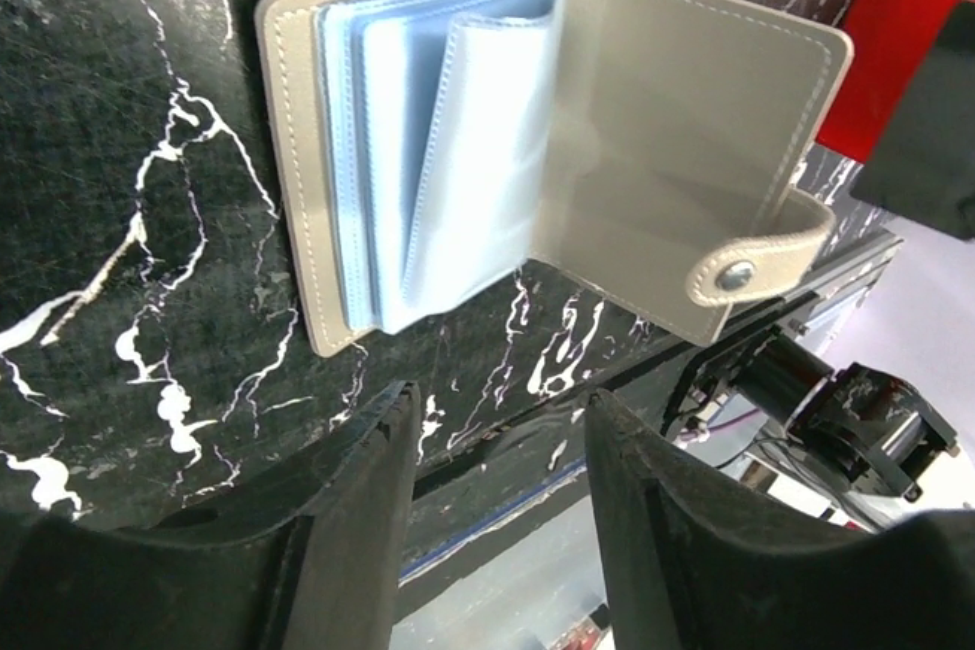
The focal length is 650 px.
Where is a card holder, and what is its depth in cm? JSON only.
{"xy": [549, 111], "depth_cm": 17.8}
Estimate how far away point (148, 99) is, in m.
0.126
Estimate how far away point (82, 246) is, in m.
0.134
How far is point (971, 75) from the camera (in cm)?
24.0
